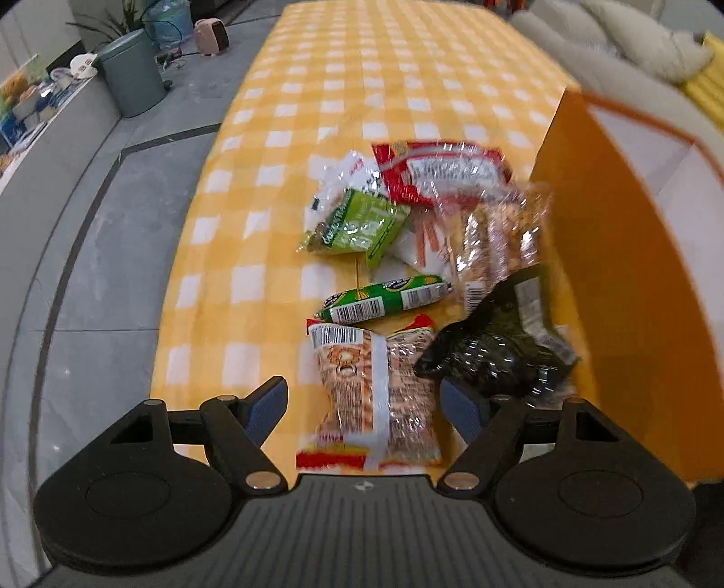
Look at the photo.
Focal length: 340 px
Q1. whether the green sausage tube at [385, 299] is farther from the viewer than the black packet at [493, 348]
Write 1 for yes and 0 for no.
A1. 1

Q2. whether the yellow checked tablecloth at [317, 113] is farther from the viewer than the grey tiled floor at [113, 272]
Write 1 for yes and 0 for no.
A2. 0

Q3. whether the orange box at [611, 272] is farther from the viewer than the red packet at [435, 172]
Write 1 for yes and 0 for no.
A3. 0

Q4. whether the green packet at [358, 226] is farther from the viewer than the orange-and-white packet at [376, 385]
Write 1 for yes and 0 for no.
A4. 1

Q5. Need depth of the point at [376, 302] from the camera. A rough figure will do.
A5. 21 cm

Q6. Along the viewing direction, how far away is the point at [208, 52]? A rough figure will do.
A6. 136 cm

